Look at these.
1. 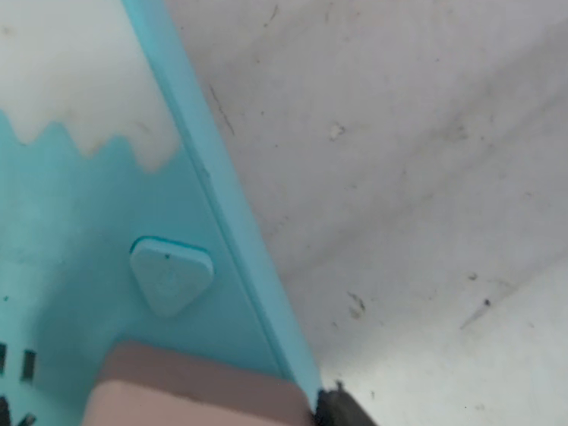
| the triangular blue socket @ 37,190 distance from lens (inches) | 3.5 |
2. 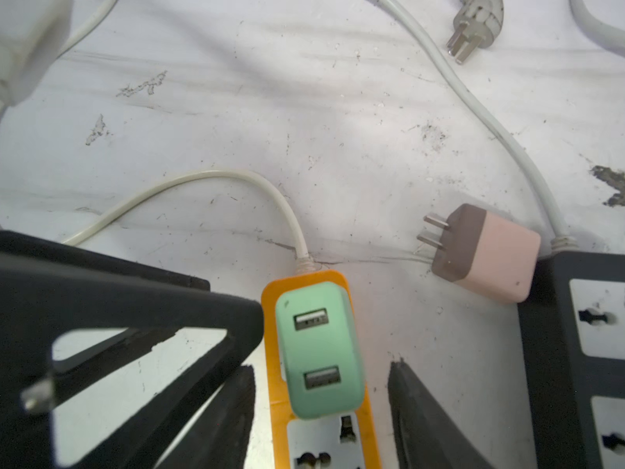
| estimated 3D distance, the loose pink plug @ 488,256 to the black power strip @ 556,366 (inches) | 2.2 |
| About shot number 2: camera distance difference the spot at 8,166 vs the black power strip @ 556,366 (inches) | 3.9 |
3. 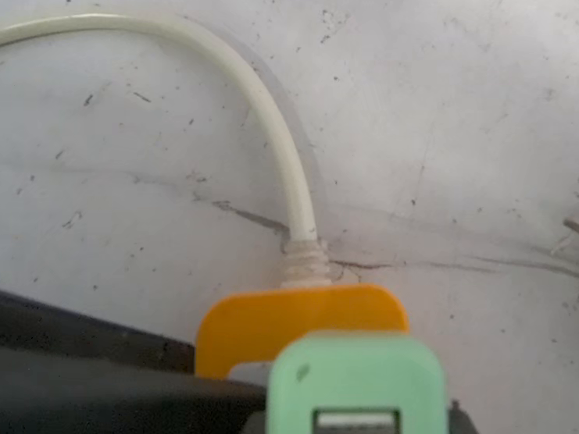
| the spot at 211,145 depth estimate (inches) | 6.5 |
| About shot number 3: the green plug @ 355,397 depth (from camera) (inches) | 3.1 |
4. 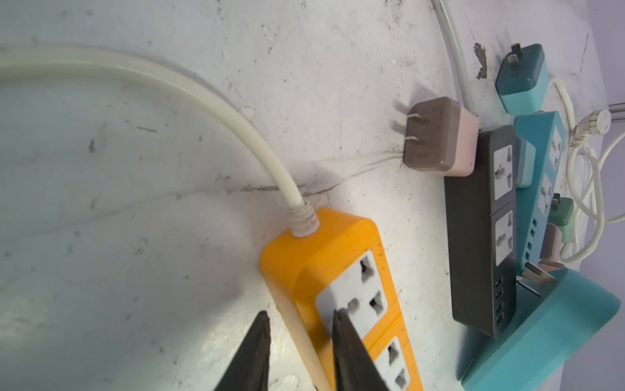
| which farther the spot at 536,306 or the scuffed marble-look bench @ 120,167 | spot at 536,306 |
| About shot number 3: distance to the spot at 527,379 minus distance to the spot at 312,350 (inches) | 2.5 |
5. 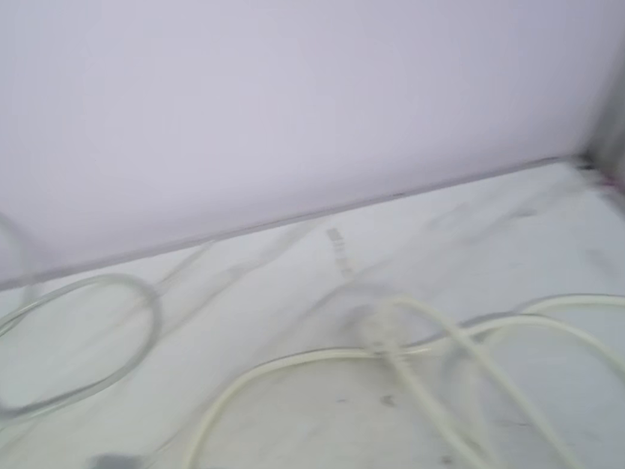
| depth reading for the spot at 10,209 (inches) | 16.5 |
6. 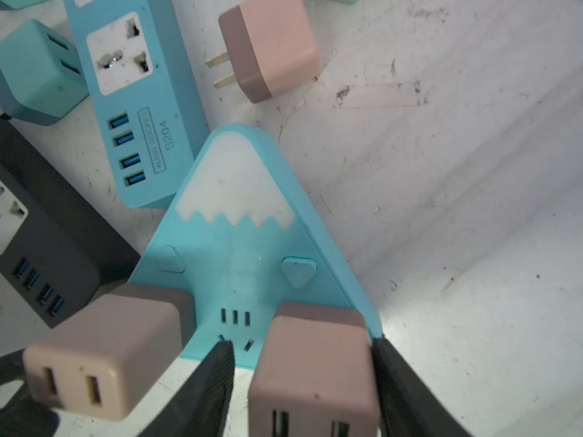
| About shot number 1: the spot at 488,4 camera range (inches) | 5.6 |
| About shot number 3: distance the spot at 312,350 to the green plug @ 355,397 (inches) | 0.3 |
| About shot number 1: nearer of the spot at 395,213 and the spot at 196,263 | spot at 196,263 |
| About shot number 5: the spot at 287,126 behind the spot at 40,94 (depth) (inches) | 3.7 |
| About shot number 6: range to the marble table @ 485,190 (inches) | 5.3 |
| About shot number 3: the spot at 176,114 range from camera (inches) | 6.6 |
